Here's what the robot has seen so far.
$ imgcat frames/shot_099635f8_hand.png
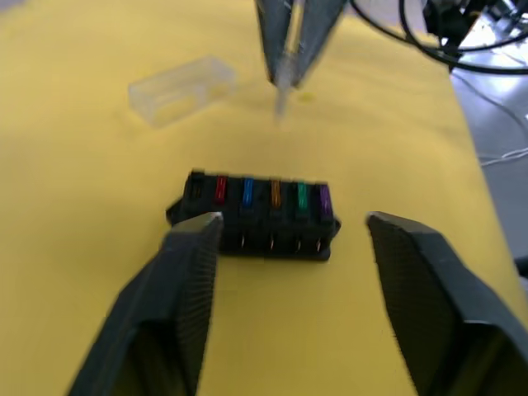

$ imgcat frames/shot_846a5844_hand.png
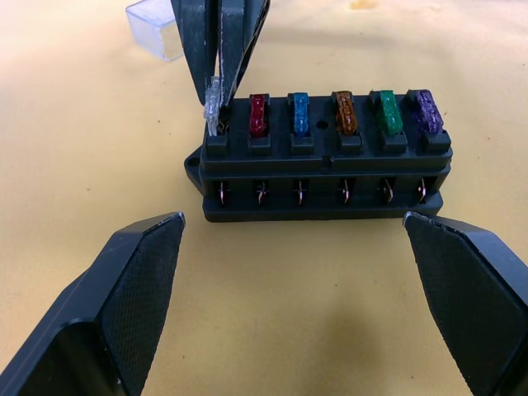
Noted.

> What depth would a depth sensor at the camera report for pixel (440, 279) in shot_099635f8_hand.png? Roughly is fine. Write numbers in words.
Six centimetres.
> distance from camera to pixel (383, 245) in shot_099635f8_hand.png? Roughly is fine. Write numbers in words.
Nine centimetres.
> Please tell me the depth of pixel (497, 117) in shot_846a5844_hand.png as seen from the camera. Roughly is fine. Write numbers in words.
Sixteen centimetres.
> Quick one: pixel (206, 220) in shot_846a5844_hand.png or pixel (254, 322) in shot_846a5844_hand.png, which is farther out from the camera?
Pixel (206, 220) in shot_846a5844_hand.png.
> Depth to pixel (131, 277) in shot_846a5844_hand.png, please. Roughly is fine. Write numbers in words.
Seven centimetres.
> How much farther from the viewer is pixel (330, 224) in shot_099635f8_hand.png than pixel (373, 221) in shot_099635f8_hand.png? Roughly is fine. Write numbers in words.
Ten centimetres.
